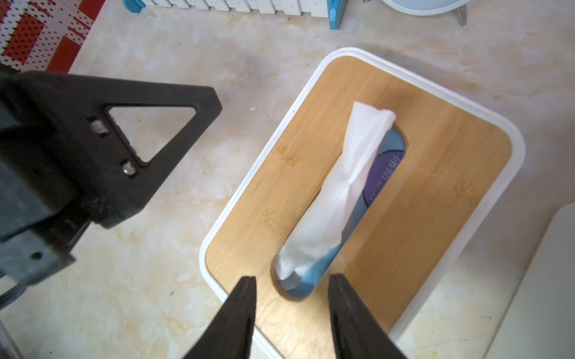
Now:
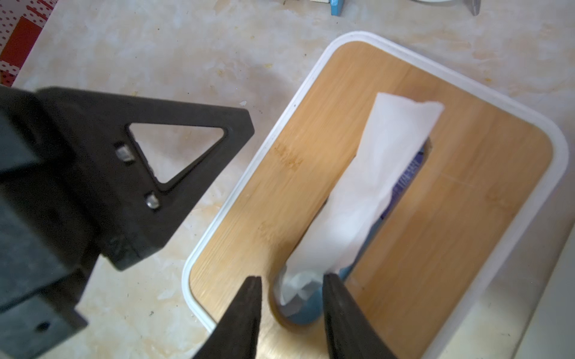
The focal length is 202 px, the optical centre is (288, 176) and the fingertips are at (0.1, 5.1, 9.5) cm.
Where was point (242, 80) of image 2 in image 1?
[251, 88]
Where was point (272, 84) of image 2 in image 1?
[278, 92]
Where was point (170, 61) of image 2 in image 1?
[189, 72]
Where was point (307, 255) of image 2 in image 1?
[301, 236]
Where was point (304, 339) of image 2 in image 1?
[299, 306]
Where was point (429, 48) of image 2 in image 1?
[420, 57]
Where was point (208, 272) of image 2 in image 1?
[221, 251]
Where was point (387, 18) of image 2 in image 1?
[382, 29]
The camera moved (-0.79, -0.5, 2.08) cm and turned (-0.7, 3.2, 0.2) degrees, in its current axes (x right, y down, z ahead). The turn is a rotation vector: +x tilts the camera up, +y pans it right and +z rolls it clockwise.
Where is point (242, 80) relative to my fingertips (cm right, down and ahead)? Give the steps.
Match in image 1: (251, 88)
Lens distortion: small
Corrected for the turn = (251, 88) rotated by (0.7, -3.2, -0.2) degrees = (239, 84)
Parallax in y = 84 - 80 = 4 px, too small to triangulate
Depth by eye ≈ 19.8 cm
Right of the camera ≈ -4.6 cm
Down from the camera ≈ -8.8 cm
From the fingertips = (right, down, depth) - fingertips = (-4.6, -8.8, 19.8) - (0.1, 5.1, 9.5) = (-4.7, -13.9, 10.3) cm
Between the fingers? no
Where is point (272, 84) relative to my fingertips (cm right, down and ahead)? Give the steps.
Match in image 1: (278, 92)
Lens distortion: small
Corrected for the turn = (278, 92) rotated by (0.7, -3.2, -0.2) degrees = (266, 89)
Parallax in x = 266 - 272 = -6 px, too small to triangulate
Depth by eye ≈ 19.0 cm
Right of the camera ≈ -1.5 cm
Down from the camera ≈ -8.1 cm
From the fingertips = (right, down, depth) - fingertips = (-1.5, -8.1, 19.0) - (0.1, 5.1, 9.5) = (-1.6, -13.2, 9.5) cm
Between the fingers? no
